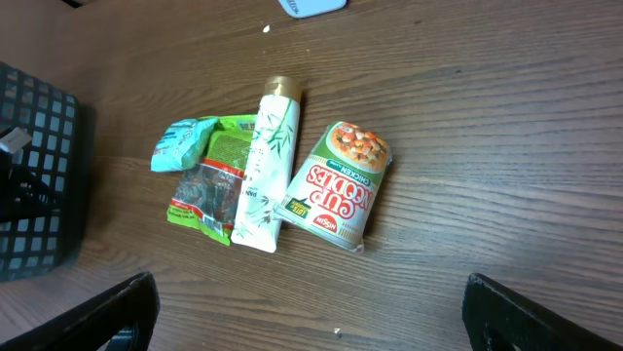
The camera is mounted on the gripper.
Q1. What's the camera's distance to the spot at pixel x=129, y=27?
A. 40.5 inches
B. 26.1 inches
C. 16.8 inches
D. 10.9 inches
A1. B.

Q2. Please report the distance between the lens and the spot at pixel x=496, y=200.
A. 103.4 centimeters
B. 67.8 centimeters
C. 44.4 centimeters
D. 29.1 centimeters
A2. D.

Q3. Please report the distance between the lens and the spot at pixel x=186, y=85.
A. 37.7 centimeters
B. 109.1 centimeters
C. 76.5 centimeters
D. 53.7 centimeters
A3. D.

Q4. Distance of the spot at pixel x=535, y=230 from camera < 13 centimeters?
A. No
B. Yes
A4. A.

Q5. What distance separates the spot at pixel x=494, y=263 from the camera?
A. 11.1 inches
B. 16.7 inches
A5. A.

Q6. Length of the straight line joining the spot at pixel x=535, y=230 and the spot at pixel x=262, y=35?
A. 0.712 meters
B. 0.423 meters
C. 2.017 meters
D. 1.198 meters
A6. B.

